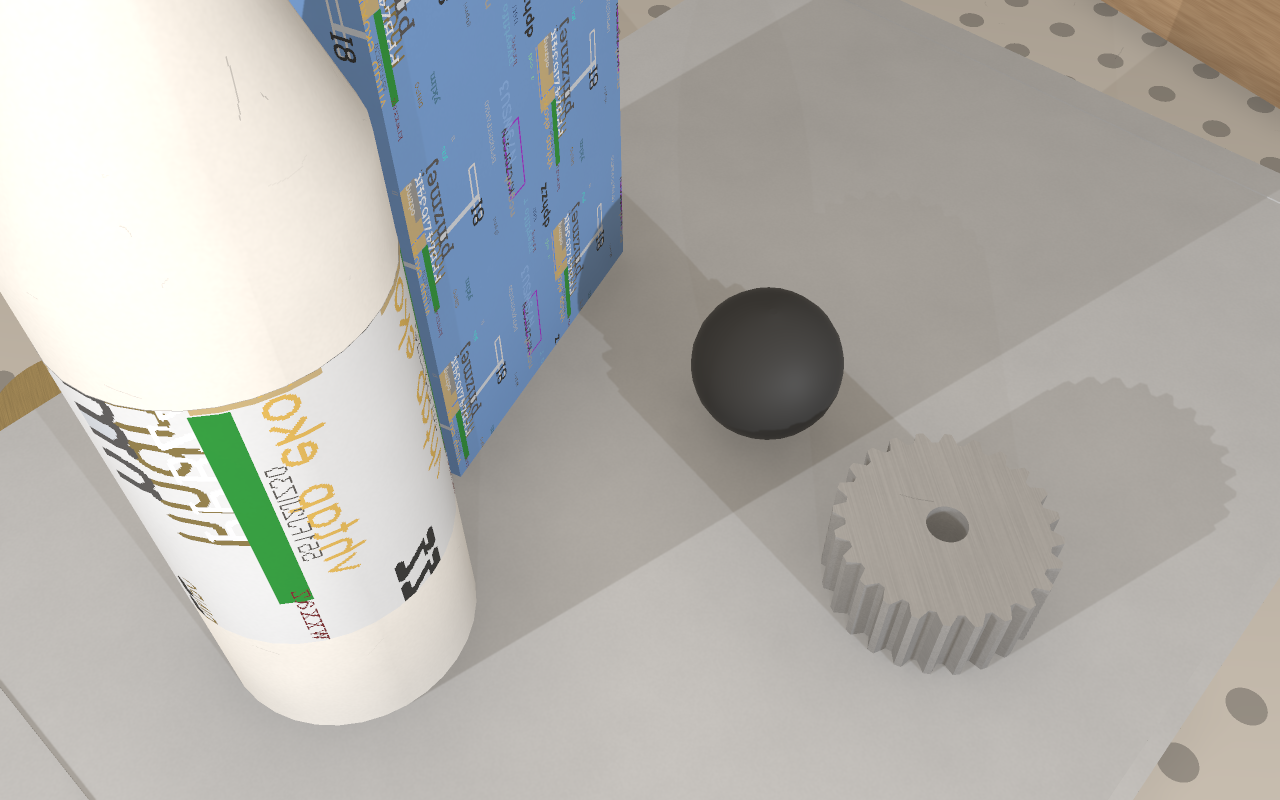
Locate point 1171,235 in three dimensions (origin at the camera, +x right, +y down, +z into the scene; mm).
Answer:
(166, -51, 363)

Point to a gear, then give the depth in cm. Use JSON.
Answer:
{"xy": [928, 575], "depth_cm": 26.0}

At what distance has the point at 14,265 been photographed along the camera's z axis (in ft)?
0.51

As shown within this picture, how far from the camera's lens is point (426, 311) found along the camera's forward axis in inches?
10.08

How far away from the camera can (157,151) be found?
0.15 metres

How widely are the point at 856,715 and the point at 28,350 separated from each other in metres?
0.63

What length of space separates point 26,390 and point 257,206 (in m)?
0.46

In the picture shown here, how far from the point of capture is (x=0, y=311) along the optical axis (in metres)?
0.73

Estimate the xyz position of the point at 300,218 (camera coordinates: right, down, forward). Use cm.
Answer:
(-4.7, -2.5, 16.1)

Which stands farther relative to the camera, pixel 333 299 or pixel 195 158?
pixel 333 299

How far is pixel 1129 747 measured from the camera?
0.26 metres

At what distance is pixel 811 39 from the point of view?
0.43 m

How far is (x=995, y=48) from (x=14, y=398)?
46.1 cm

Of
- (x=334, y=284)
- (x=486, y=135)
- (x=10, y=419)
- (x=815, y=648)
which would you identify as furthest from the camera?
(x=10, y=419)

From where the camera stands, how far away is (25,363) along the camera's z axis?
70.6 cm

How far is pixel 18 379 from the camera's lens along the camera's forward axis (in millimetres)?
554

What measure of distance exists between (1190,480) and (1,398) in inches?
20.00

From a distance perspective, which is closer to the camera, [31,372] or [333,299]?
[333,299]
